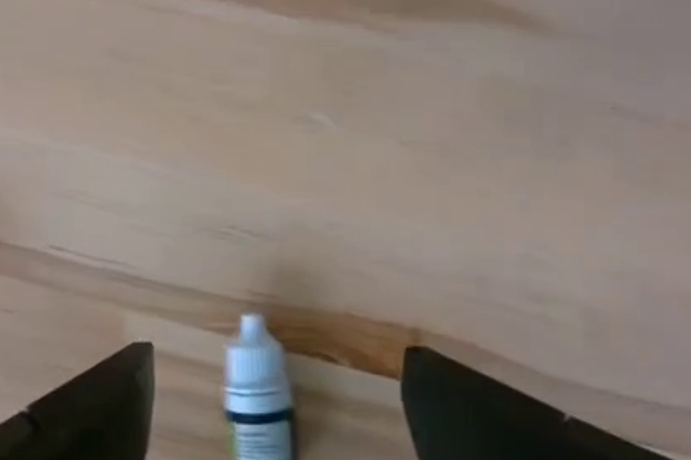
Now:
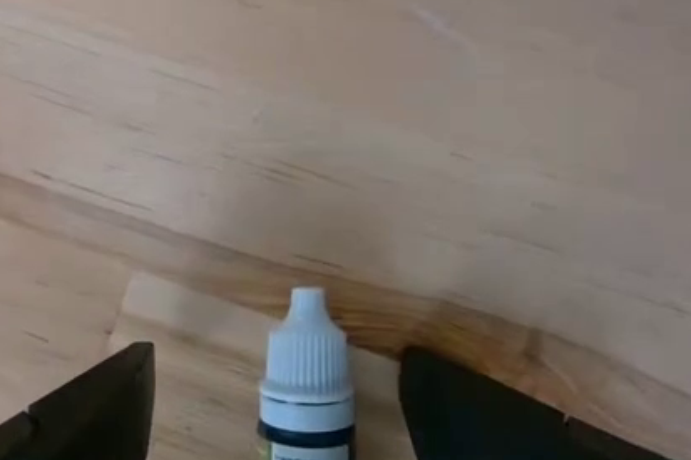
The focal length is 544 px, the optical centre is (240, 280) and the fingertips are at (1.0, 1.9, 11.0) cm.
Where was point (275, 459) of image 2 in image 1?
[238, 435]
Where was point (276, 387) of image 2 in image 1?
[234, 384]
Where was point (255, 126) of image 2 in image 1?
[206, 204]
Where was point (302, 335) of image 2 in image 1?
[250, 347]
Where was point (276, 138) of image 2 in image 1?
[222, 211]
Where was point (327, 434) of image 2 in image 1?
[272, 414]
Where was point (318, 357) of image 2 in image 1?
[263, 361]
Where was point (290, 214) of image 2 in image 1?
[236, 263]
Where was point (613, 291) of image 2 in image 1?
[466, 299]
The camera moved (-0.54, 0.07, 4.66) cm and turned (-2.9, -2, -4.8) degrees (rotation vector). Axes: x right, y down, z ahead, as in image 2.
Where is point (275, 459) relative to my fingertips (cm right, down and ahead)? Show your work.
Same point in image 1: (238, 435)
Lens distortion: small
Corrected for the turn = (238, 435) rotated by (2.9, 2, 4.8) degrees = (245, 406)
Disparity in y = 406 - 459 = -53 px
Pixels from centre = 406 - 280 = 126 px
Depth = (focal length · move down - pixels from centre · move ahead) / disparity = (544 · 0.07 - 126 · 4.66) / (-53) = (38.08 - 587.16) / (-53) = -549.08 / (-53) = 10.4 cm
Right of the camera = (x - centre x) · depth / focal length = (275 - 240) · 10.4 / 544 = 0.7 cm
Down from the camera = (y - centre y) · depth / focal length = (459 - 280) · 10.4 / 544 = 3.4 cm
Offset = (right, down, depth) - fingertips = (0.7, 3.4, 10.4) - (1.0, 1.9, 11.0) = (-0.3, 1.5, -0.6) cm
Would closing now pinch that exact spot? maybe
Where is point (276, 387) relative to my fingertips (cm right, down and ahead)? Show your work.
Same point in image 1: (234, 384)
Lens distortion: small
Corrected for the turn = (234, 384) rotated by (2.9, 2, 4.8) degrees = (245, 356)
Disparity in x = 245 - 276 = -31 px
Pixels from centre = 245 - 240 = 5 px
Depth = (focal length · move right - pixels from centre · move ahead) / disparity = (544 · (-0.54) - 5 · 4.66) / (-31) = (-293.76 - 23.3) / (-31) = -317.06 / (-31) = 10.2 cm
Right of the camera = (x - centre x) · depth / focal length = (276 - 240) · 10.2 / 544 = 0.7 cm
Down from the camera = (y - centre y) · depth / focal length = (387 - 280) · 10.2 / 544 = 2.0 cm
Offset = (right, down, depth) - fingertips = (0.7, 2.0, 10.2) - (1.0, 1.9, 11.0) = (-0.3, 0.1, -0.8) cm
Would closing now pinch that exact spot? yes
